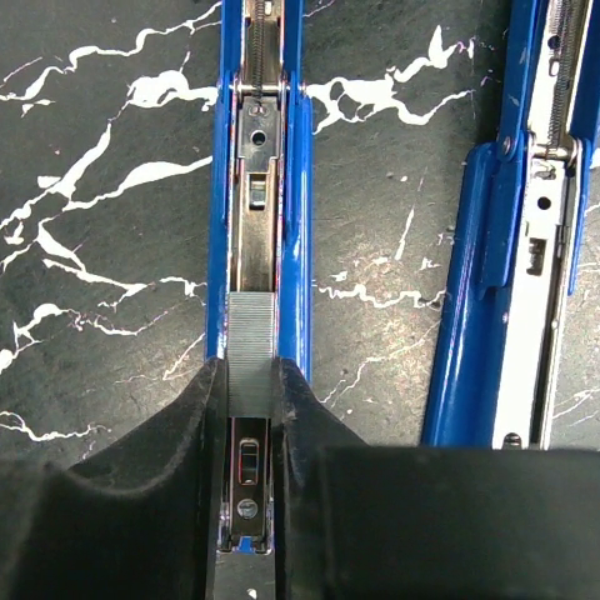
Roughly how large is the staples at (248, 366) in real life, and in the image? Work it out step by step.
Physical size ≈ 3.4 cm
Endpoints: (247, 416), (252, 291)
Size in pixels = √((252 - 247)² + (416 - 291)²) = 125 px
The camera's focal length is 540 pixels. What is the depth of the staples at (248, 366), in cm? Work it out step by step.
Distance from the camera = focal length · physical size / size in pixels = 540 · 3.4 / 125 = 14.7 cm
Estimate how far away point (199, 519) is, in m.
0.099
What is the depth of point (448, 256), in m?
0.181
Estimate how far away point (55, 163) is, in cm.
18.6
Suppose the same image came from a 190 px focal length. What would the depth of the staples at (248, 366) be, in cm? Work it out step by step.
Distance from the camera = focal length · physical size / size in pixels = 190 · 3.4 / 125 = 5.2 cm
